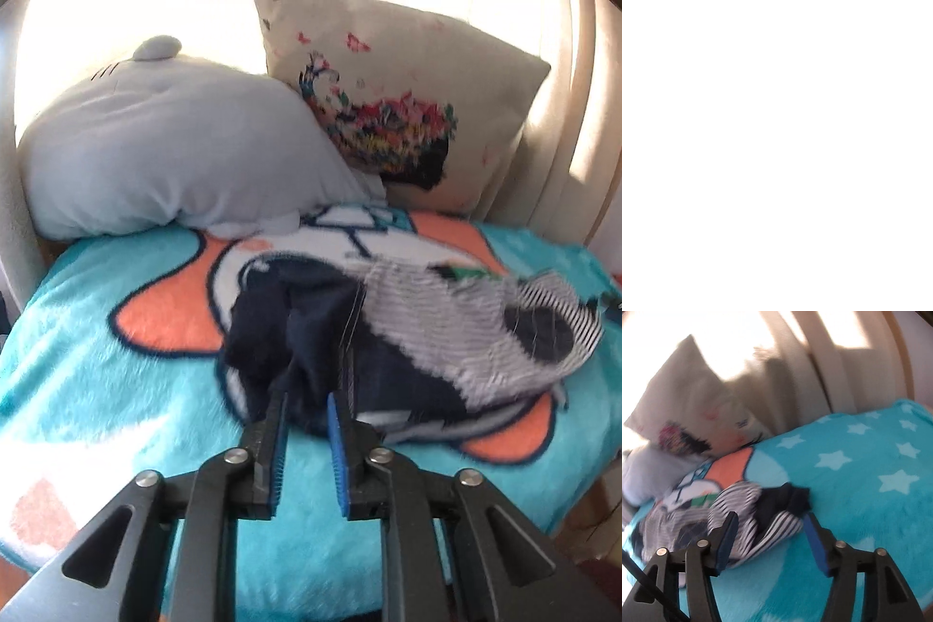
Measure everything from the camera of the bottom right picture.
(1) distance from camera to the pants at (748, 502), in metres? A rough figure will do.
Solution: 0.16
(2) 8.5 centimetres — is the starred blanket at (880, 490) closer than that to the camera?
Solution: no
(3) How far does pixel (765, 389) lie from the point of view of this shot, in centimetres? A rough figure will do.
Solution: 32
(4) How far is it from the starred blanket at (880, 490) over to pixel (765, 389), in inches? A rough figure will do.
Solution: 13
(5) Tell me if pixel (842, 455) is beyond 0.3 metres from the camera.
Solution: no
